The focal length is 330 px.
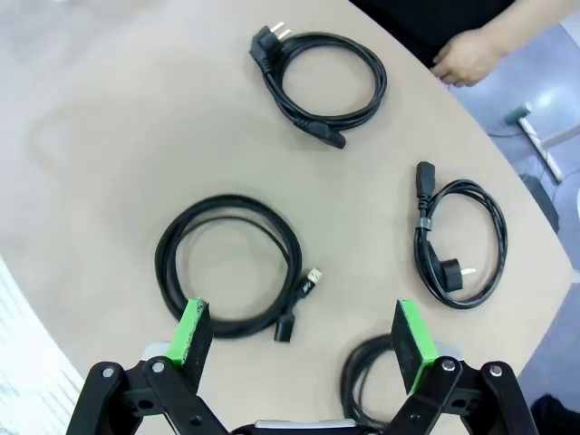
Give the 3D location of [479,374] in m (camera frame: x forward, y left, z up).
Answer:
(0.084, -0.060, -0.048)

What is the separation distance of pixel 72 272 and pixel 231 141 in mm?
242

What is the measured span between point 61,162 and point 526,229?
629 millimetres

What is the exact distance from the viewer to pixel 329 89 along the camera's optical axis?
374mm

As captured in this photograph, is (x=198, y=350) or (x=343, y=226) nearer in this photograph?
(x=198, y=350)

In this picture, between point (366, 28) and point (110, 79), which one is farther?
point (366, 28)

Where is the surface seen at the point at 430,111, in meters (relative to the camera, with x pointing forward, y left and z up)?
(0.386, -0.182, 0.148)

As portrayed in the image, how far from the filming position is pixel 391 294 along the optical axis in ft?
1.154

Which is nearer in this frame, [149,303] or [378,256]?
[149,303]

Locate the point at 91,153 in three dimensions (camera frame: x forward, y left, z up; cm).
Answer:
(33.6, 24.0, 8.5)

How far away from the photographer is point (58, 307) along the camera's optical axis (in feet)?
1.017

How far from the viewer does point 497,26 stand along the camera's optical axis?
0.376 metres

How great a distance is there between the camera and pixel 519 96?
4.882 ft

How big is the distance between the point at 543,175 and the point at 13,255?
2.095 meters

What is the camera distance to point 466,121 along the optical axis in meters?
0.392

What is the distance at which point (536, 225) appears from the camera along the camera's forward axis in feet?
1.271

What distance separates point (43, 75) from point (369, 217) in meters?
0.493

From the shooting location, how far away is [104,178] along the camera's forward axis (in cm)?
33.4

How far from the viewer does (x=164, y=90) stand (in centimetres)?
35.4

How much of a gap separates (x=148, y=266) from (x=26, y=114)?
0.964 ft

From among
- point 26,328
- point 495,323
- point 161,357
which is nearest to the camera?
point 161,357

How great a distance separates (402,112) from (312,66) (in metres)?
0.128

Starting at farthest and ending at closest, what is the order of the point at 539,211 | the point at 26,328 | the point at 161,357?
the point at 539,211
the point at 26,328
the point at 161,357
